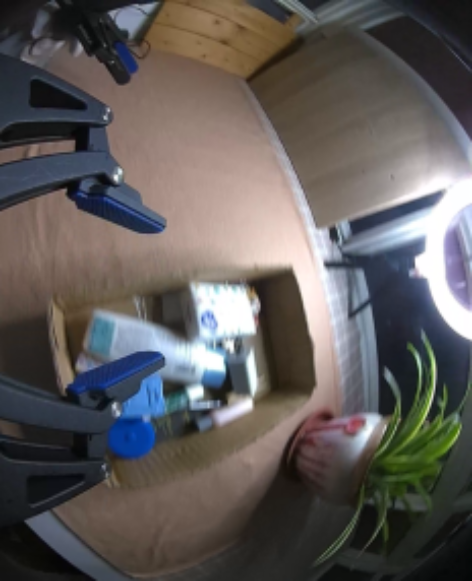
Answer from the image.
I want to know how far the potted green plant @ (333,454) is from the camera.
218mm
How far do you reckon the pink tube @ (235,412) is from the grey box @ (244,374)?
50mm
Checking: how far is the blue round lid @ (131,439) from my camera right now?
166mm
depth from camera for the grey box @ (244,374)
224mm
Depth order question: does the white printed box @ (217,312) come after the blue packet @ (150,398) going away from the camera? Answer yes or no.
yes
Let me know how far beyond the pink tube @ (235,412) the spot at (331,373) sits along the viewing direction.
155mm
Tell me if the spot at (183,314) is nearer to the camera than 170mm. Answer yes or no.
no
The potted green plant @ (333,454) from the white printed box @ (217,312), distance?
257mm
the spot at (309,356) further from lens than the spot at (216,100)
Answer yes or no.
no
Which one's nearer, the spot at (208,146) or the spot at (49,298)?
the spot at (49,298)
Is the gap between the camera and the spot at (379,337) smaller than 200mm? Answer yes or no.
no
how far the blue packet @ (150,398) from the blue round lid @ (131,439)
53mm
